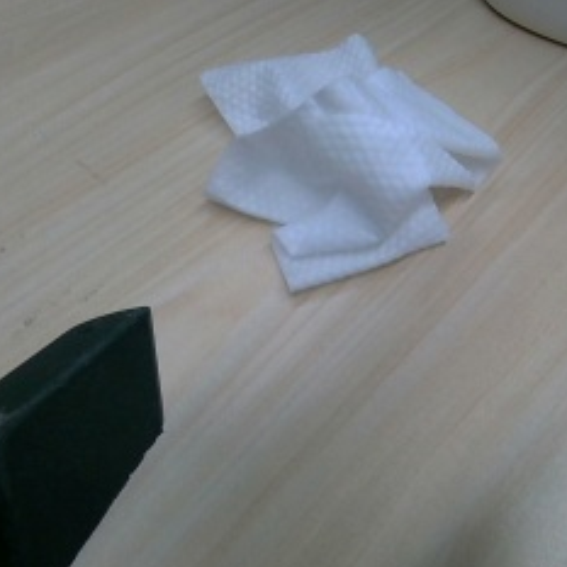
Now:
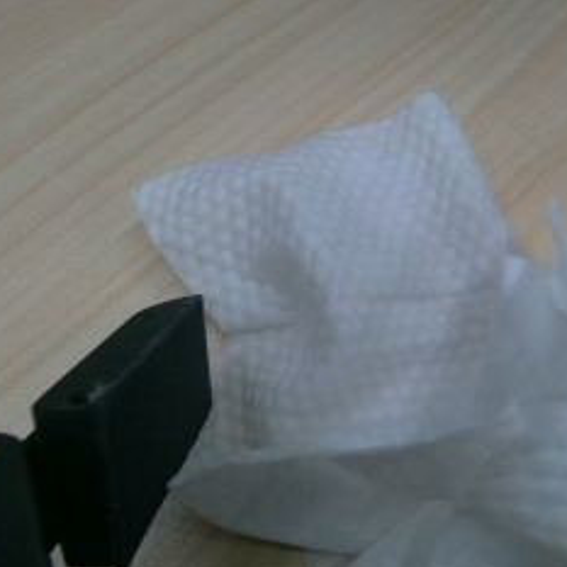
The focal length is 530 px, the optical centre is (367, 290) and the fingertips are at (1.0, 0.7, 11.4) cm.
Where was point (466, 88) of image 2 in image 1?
[387, 42]
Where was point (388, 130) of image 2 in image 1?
[334, 54]
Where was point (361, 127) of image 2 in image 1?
[320, 53]
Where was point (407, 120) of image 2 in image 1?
[344, 48]
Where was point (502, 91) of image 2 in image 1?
[408, 44]
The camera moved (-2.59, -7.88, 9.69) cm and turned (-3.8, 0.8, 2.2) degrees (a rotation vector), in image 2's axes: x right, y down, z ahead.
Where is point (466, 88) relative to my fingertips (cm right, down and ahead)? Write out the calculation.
Match in image 1: (387, 42)
Lens distortion: small
With the camera's turn undone = (387, 42) rotated by (3.8, -0.8, -2.2) degrees = (370, -3)
Parallax in x = 370 − 466 = -96 px
Pixels from centre = 370 − 367 = 3 px
Depth = (focal length × move right − pixels from centre × move ahead) / parallax = (530 × (-2.59) − 3 × 9.69) / (-96) = (-1372.7 − 29.07) / (-96) = -1401.77 / (-96) = 14.6 cm
Right of the camera = (x − centre x) × depth / focal length = (466 − 367) × 14.6 / 530 = 2.7 cm
Down from the camera = (y − centre y) × depth / focal length = (88 − 290) × 14.6 / 530 = -5.6 cm
Offset = (right, down, depth) − fingertips = (2.7, -5.6, 14.6) − (1.0, 0.7, 11.4) = (1.7, -6.3, 3.2) cm
Would closing now pinch that exact spot? no
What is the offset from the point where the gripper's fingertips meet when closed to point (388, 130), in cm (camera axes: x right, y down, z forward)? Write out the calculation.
Match in image 1: (334, 54)
Lens distortion: small
With the camera's turn undone = (334, 54) rotated by (3.8, -0.8, -2.2) degrees = (315, 12)
Parallax in y = 12 − 130 = -118 px
Pixels from centre = 12 − 290 = -278 px
Depth = (focal length × move down − pixels from centre × move ahead) / parallax = (530 × (-7.88) − (-278) × 9.69) / (-118) = (-4176.4 − (-2693.82)) / (-118) = -1482.58 / (-118) = 12.6 cm
Right of the camera = (x − centre x) × depth / focal length = (388 − 367) × 12.6 / 530 = 0.5 cm
Down from the camera = (y − centre y) × depth / focal length = (130 − 290) × 12.6 / 530 = -3.8 cm
Offset = (right, down, depth) − fingertips = (0.5, -3.8, 12.6) − (1.0, 0.7, 11.4) = (-0.5, -4.5, 1.2) cm
Would closing now pinch that exact spot? no
